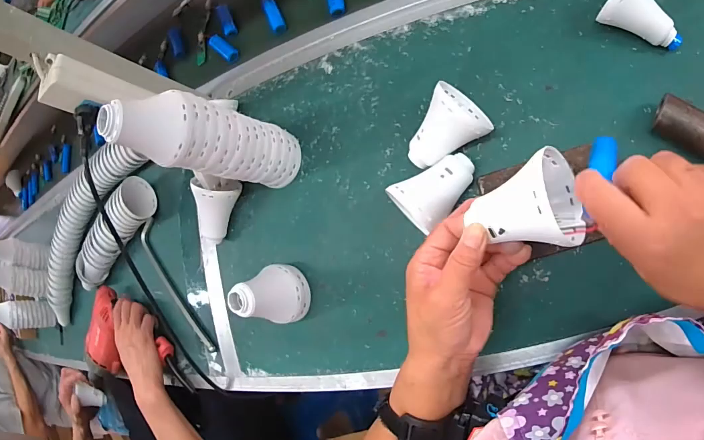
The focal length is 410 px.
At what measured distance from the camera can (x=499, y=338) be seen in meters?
0.361

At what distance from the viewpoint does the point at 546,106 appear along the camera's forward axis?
0.352m

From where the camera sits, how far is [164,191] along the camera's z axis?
1.935 feet

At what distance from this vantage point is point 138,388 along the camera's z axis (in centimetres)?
51.1

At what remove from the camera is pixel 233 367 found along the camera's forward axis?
0.511m

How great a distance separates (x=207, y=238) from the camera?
20.37 inches

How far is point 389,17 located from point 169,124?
0.278m

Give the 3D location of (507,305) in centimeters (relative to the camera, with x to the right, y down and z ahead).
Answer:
(14.2, 8.3, 36.2)

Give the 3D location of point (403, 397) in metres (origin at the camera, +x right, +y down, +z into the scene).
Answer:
(0.032, 0.137, 0.296)

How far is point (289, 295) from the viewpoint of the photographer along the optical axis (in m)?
0.434

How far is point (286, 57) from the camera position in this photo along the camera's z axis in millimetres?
493

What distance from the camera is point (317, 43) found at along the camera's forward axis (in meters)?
0.475

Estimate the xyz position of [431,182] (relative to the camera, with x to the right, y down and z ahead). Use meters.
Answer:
(0.069, -0.033, 0.353)
